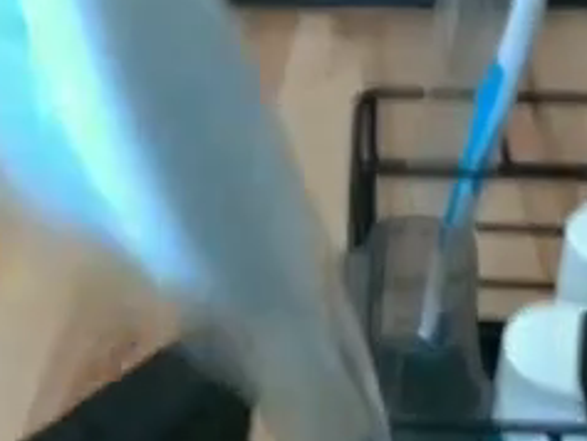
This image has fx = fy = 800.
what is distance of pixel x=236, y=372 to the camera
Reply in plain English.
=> The depth is 0.090 metres.
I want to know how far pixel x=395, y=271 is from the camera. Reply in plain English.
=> It's 0.167 metres away.
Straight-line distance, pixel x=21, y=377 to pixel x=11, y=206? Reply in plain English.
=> Close to 0.109 metres.
